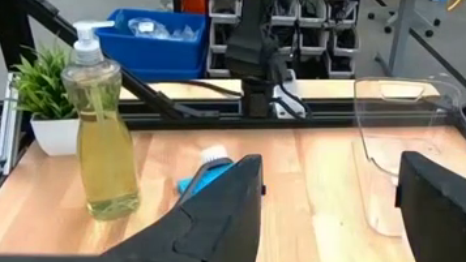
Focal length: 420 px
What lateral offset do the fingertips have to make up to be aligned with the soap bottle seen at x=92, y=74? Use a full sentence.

Laterally, the soap bottle seen at x=92, y=74 lies away from the gripper tips by 8.8 in to the left.

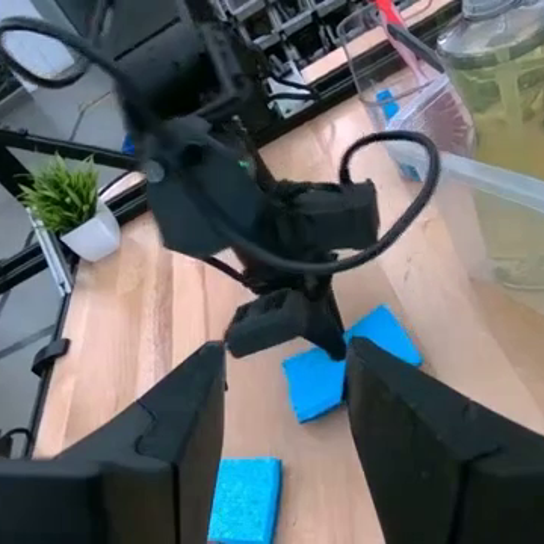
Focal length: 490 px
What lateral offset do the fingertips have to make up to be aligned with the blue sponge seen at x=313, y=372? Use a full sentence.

Laterally, the blue sponge seen at x=313, y=372 lies away from the gripper tips by 2.1 in to the right.

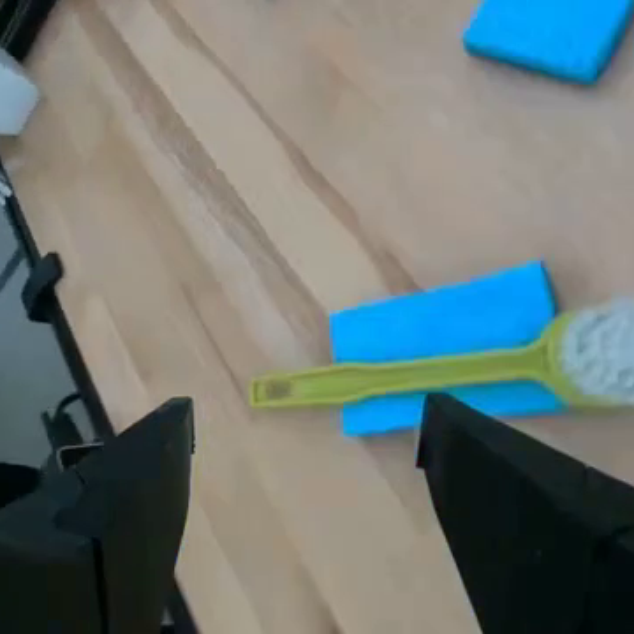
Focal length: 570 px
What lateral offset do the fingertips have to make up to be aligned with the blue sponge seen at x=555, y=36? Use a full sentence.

Laterally, the blue sponge seen at x=555, y=36 lies away from the gripper tips by 4.7 in to the right.

